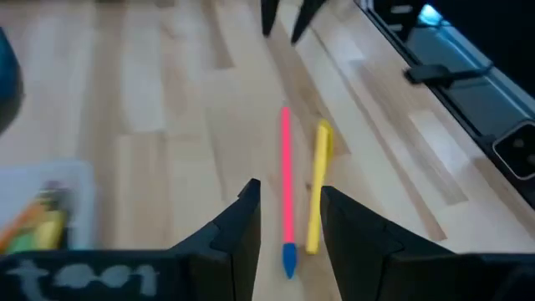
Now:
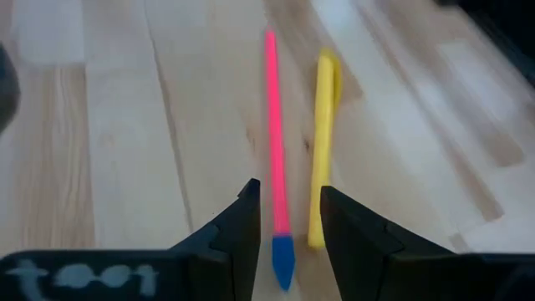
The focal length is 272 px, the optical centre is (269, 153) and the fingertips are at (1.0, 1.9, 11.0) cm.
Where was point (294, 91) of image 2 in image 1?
[301, 150]
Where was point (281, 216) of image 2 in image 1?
[288, 232]
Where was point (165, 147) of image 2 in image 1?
[214, 190]
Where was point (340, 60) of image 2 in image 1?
[333, 128]
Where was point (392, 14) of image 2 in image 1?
[374, 92]
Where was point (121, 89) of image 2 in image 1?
[188, 148]
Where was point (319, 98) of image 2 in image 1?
[317, 151]
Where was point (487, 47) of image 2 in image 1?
[445, 114]
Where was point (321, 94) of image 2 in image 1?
[319, 149]
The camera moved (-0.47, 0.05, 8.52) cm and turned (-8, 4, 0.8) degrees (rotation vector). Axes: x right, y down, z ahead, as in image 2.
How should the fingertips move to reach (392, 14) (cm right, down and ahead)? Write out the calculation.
In image 1: (374, 92)
Lens distortion: small
With the camera's turn undone = (374, 92) rotated by (8, -4, -0.8) degrees = (355, 51)
Shift in x = 355 - 392 = -37 px
Pixels from centre = 355 - 269 = 86 px
Depth = (focal length × move right - pixels from centre × move ahead) / shift = (272 × (-0.47) - 86 × 8.52) / (-37) = (-127.84 - 732.72) / (-37) = -860.56 / (-37) = 23.3 cm
Right of the camera ≈ 10.7 cm
Down from the camera ≈ -12.0 cm
Offset = (right, down, depth) - fingertips = (10.7, -12.0, 23.3) - (1.0, 1.9, 11.0) = (9.7, -13.9, 12.3) cm
Between the fingers? no
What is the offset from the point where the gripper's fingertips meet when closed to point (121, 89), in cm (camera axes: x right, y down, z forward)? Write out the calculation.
In image 1: (188, 148)
Lens distortion: small
With the camera's turn undone = (188, 148) rotated by (8, -4, -0.8) degrees = (165, 110)
Shift in x = 165 - 121 = 44 px
Pixels from centre = 165 - 269 = -104 px
Depth = (focal length × move right - pixels from centre × move ahead) / shift = (272 × (-0.47) - (-104) × 8.52) / 44 = (-127.84 - (-886.08)) / 44 = 758.24 / 44 = 17.2 cm
Right of the camera = (x - centre x) × depth / focal length = (121 - 269) × 17.2 / 272 = -9.4 cm
Down from the camera = (y - centre y) × depth / focal length = (89 - 153) × 17.2 / 272 = -4.0 cm
Offset = (right, down, depth) - fingertips = (-9.4, -4.0, 17.2) - (1.0, 1.9, 11.0) = (-10.4, -5.9, 6.2) cm
Between the fingers? no
